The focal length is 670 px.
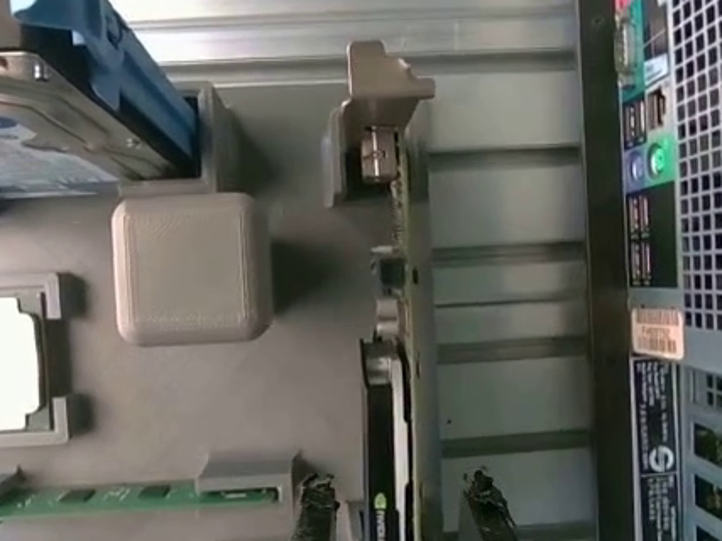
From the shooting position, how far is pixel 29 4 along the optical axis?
108 millimetres

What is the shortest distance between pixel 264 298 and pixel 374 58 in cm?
5.9

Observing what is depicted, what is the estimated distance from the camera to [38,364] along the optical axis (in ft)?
0.814

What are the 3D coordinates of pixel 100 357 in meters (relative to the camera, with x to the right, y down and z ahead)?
(-0.103, 0.035, 0.263)

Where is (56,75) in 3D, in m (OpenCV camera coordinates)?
(-0.057, -0.037, 0.127)

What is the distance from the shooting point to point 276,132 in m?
0.271

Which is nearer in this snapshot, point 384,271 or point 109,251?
point 384,271

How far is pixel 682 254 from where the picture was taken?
0.221 metres

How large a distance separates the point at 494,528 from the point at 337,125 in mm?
151

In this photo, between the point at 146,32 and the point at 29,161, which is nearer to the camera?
the point at 29,161

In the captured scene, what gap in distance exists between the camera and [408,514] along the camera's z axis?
7.66 inches

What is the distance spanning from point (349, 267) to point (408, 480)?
0.101 meters

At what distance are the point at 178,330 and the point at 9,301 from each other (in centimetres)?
15.6

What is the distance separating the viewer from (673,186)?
0.226 meters

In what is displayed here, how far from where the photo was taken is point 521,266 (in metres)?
0.278

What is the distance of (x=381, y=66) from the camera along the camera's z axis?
0.149 metres

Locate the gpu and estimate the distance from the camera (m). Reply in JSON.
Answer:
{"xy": [394, 448], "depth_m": 0.193}

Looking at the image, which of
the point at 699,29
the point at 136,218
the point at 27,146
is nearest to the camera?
the point at 136,218
